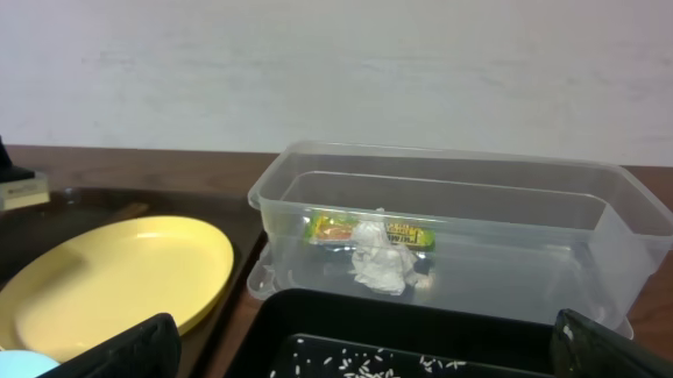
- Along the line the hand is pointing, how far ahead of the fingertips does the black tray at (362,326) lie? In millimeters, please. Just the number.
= 149
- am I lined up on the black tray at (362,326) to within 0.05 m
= No.
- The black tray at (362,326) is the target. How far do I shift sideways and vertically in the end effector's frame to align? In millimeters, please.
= 3 to the right, 127 down
